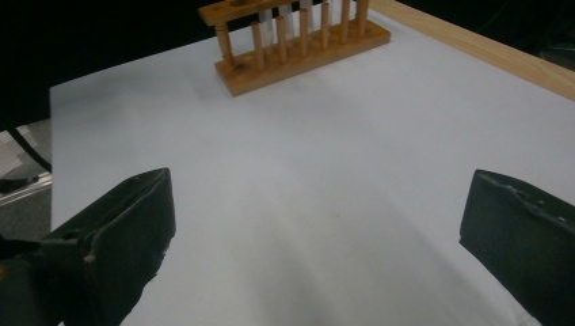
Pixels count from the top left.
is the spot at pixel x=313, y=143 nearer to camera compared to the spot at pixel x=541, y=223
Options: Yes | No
No
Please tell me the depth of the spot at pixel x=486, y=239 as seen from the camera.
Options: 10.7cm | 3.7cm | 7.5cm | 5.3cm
7.5cm
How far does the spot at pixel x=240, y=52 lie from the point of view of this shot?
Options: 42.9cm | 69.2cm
42.9cm
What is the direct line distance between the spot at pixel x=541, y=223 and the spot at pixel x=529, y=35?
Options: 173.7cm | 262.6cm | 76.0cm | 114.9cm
173.7cm
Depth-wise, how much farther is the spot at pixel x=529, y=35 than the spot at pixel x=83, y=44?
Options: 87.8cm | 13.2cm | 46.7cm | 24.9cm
87.8cm
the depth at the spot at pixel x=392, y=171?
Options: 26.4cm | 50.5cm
26.4cm
